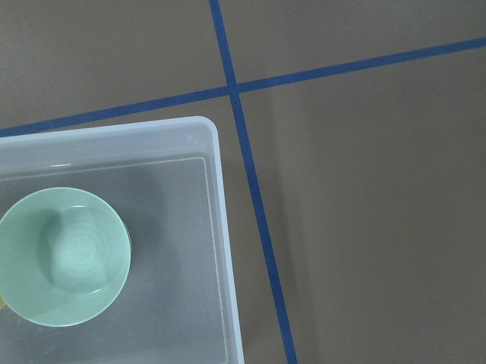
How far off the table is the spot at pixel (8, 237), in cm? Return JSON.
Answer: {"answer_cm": 3}
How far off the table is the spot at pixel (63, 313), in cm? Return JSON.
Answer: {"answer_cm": 3}
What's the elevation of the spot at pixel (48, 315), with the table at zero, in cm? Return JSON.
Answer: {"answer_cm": 4}
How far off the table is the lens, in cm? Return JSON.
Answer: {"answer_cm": 36}
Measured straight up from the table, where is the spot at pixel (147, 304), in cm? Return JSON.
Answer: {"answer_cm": 0}
